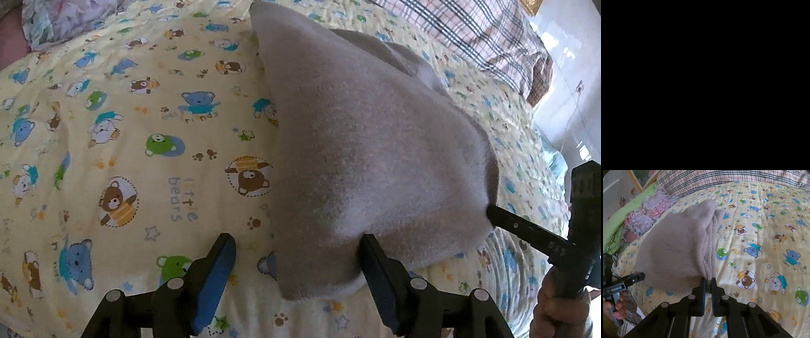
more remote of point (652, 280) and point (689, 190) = point (689, 190)
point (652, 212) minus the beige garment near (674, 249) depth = 36.0 centimetres
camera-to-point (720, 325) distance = 8.5 centimetres
